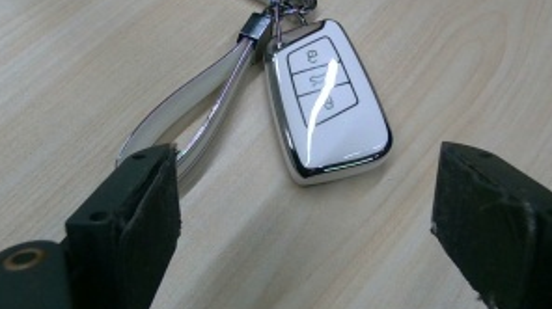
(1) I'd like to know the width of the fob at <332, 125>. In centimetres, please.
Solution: ~3.9 centimetres
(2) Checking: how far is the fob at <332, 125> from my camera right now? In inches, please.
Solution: ~6.0 inches
